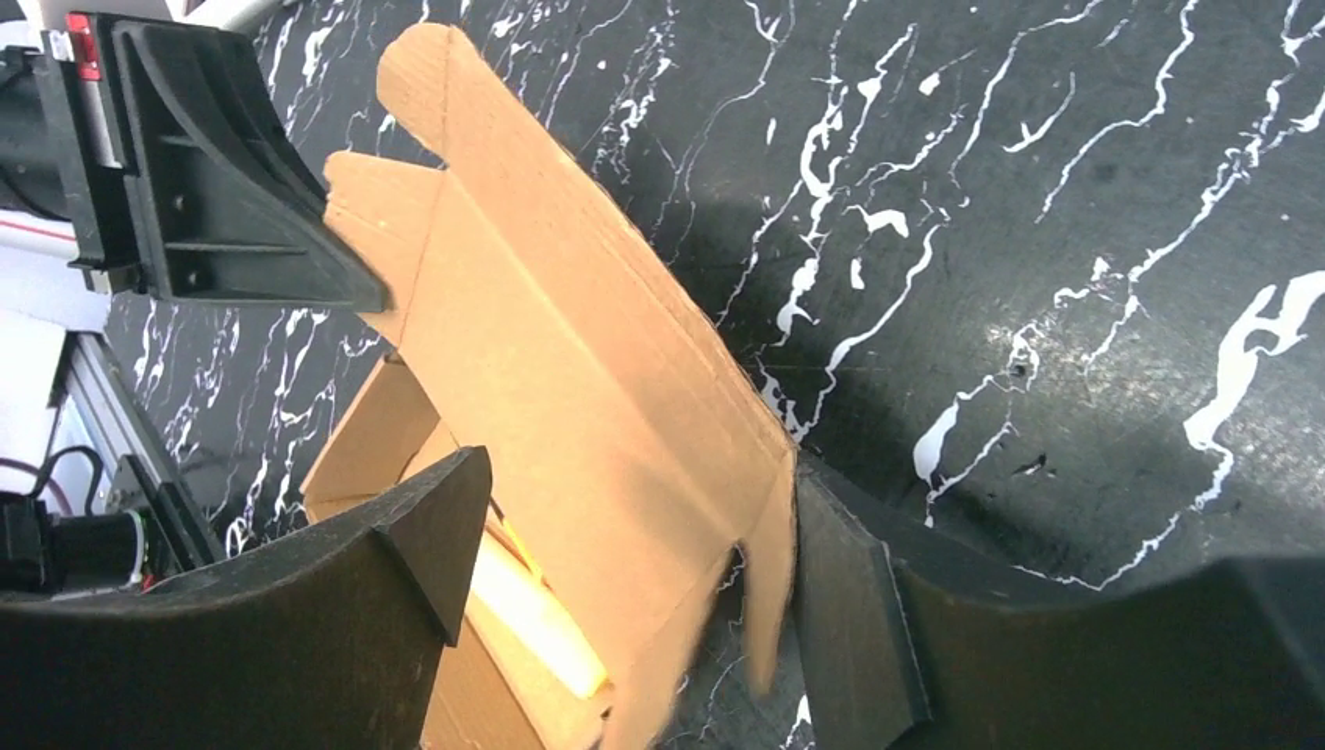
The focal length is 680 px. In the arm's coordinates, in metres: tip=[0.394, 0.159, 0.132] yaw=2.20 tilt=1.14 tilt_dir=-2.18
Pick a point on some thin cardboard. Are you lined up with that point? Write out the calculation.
Thin cardboard: pixel (558, 344)
Where the gripper would land, going straight down: (691, 464)
Gap right in the image ≈ -0.050 m
Gap up in the image ≈ 0.038 m
Image right, in the arm's axes = (cos(yaw), sin(yaw)) = (cos(2.20), sin(2.20)) = (-0.589, 0.808)
Image up, in the arm's axes = (-sin(yaw), cos(yaw)) = (-0.808, -0.589)
Move = gap right × image right + gap up × image up = -0.050 × (-0.589, 0.808) + 0.038 × (-0.808, -0.589) = (-0.001, -0.063) m
Target = tip + move = (0.394, 0.159) + (-0.001, -0.063) = (0.393, 0.096) m
Distance to move = √((-0.001)² + (-0.063)²) = 0.063 m
Lined up (within 0.02 m)? 0.063 ≥ 0.02, so no
